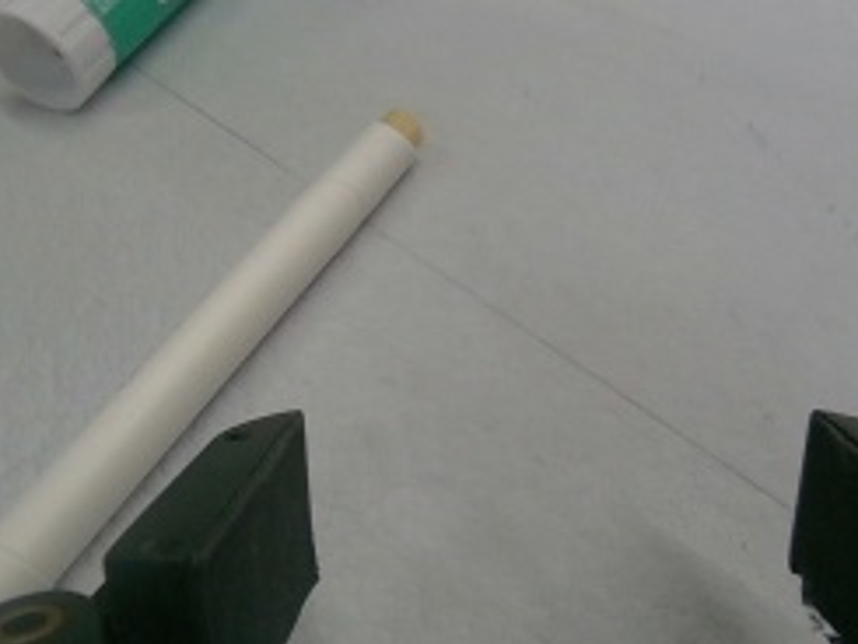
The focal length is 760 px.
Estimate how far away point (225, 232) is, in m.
0.166
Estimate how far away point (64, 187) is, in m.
0.173
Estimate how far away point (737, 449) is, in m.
0.138
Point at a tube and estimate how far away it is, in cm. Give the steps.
Position in the image: (183, 369)
Edge pixels: (107, 407), (160, 457)
Size in pixels = sqrt((160 - 107)^2 + (457 - 407)^2) = 73 px
Actual size ≈ 1.2 cm
Depth = focal length * actual size / size in pixels = 760 * 1.2 / 73 = 12.5 cm
